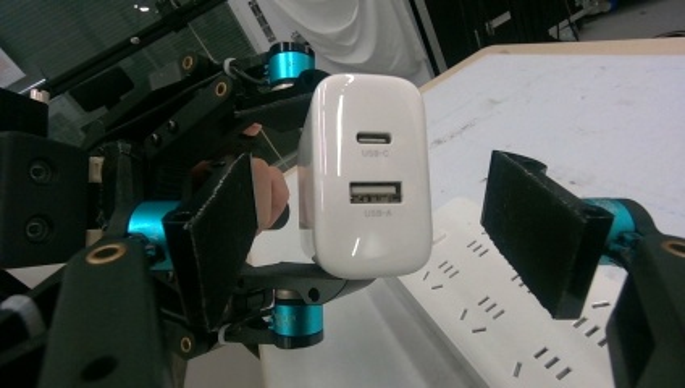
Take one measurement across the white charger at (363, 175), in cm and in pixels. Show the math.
Actual span ≈ 5.0 cm
Endpoints: (361, 74), (367, 278)
Span in the image = √((367 - 361)² + (278 - 74)²) = 204 px
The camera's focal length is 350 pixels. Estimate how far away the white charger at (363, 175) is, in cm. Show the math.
Depth = focal length × actual span / span in the image = 350 × 5.0 / 204 = 8.6 cm
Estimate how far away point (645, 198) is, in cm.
24.5
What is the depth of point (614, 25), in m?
1.93
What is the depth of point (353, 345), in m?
0.26
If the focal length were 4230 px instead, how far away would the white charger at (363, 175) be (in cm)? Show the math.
Depth = focal length × actual span / span in the image = 4230 × 5.0 / 204 = 103.7 cm
